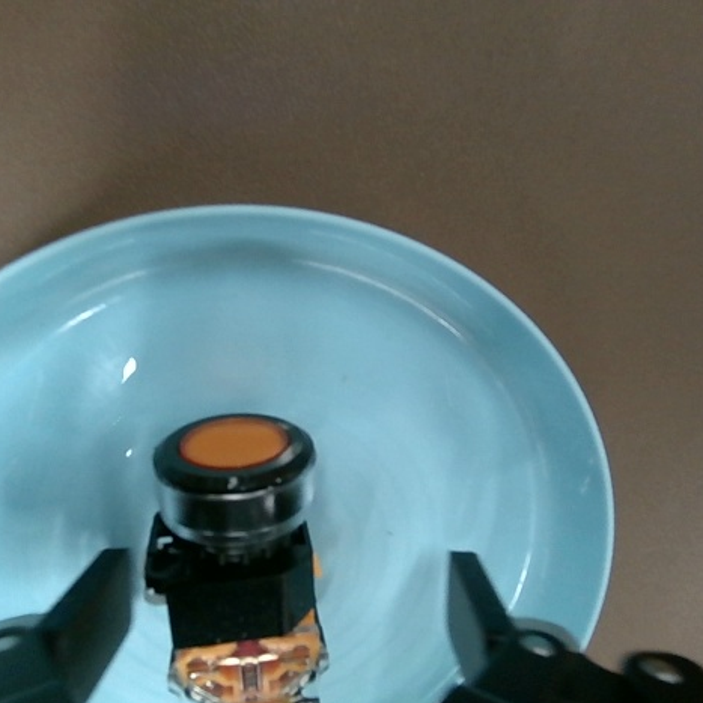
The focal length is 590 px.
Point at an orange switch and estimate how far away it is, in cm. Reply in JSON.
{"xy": [234, 499], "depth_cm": 10.8}
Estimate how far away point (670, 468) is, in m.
0.175
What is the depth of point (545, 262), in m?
0.150
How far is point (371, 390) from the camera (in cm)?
14.6
